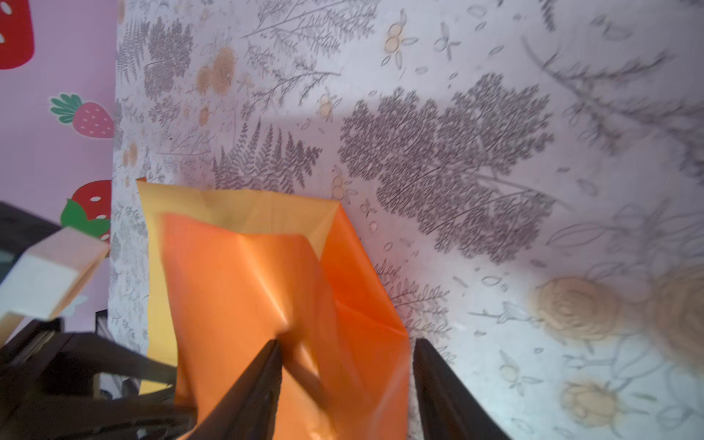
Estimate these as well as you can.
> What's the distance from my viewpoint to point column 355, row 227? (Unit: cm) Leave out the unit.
17.7
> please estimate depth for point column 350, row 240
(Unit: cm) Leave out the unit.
17.4
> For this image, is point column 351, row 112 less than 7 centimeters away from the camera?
no
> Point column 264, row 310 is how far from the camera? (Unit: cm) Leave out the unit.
9.5
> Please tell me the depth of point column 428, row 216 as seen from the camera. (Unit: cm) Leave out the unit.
14.8
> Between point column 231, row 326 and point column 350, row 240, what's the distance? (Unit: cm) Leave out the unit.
8.8
